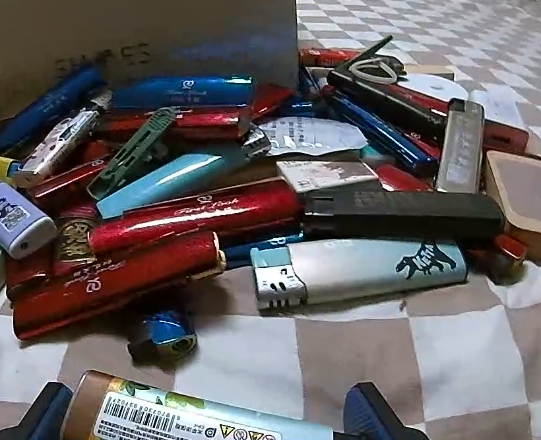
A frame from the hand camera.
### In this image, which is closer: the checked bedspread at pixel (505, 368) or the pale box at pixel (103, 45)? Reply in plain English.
The checked bedspread is closest.

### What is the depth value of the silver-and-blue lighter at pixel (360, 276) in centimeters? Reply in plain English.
Maybe 13.8 cm.

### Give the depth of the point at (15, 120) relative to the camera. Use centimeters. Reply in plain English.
The camera is 21.2 cm from the point at (15, 120).

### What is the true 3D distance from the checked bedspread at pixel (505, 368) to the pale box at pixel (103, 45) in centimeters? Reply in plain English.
About 26.0 cm, straight-line.

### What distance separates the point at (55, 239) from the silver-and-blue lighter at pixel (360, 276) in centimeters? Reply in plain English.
It comes to 12.4 cm.

